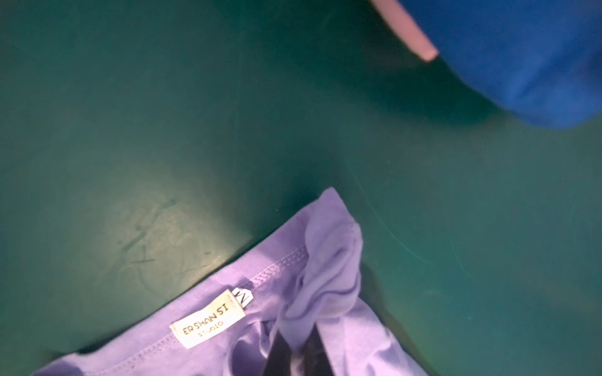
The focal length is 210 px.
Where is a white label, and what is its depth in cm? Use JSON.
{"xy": [199, 326], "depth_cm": 12.0}
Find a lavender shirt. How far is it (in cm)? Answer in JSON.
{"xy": [295, 282], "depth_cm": 12.0}
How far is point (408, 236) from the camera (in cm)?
12.7
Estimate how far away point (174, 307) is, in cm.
11.6
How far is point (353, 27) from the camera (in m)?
0.093
